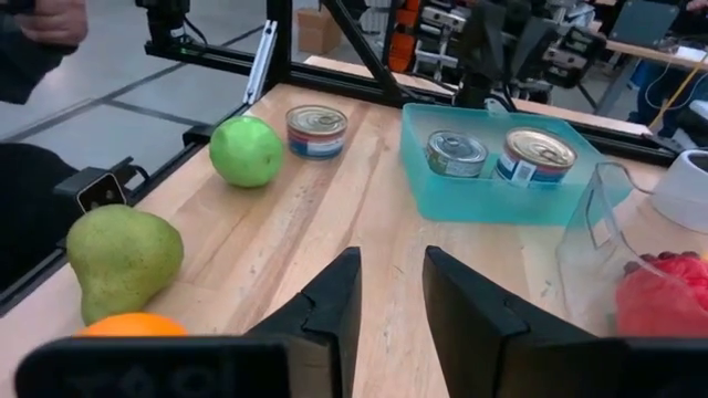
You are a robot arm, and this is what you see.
Reading the camera's view from left to right, is the gripper reached before the orange seen at (136, 324)? -> No
Turning the picture a quarter turn clockwise, is the green pear seen at (124, 243) then above or below the green apple seen at (247, 149)? -> Above
Someone told to hand over the left one of the green pear seen at (124, 243) and the green apple seen at (247, 149), as seen in this photo, gives the green pear seen at (124, 243). Was that wrong? -> No
Using clock directions with 12 straight ahead, is the teal tray seen at (482, 199) nearer 3 o'clock or 9 o'clock for someone behind the camera facing the same way? -> 3 o'clock
Applying a synthetic depth-of-field filter focused right near the lens, which would lose less detail, the green apple seen at (247, 149) or the orange seen at (136, 324)? -> The orange
Measuring distance in pixels from the image's bottom edge, which of the green pear seen at (124, 243) or the orange seen at (136, 324) is closer? -> The orange
